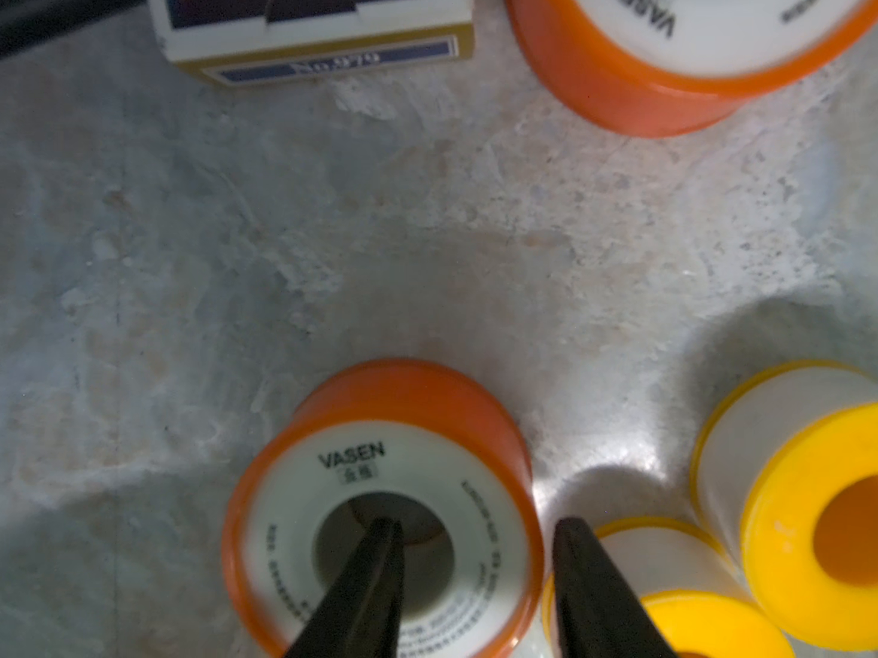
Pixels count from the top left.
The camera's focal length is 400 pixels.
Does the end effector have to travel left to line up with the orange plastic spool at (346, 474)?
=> yes
